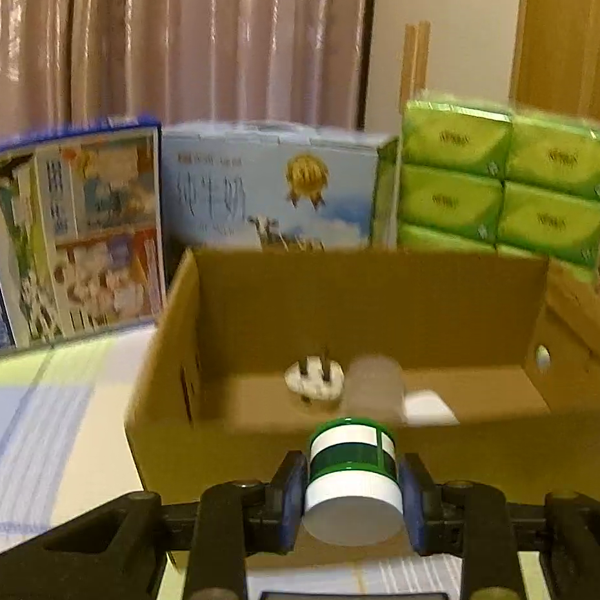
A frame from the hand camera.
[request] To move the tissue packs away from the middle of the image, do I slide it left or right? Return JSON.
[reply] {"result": "right"}
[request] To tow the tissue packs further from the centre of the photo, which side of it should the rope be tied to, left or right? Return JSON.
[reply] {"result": "right"}
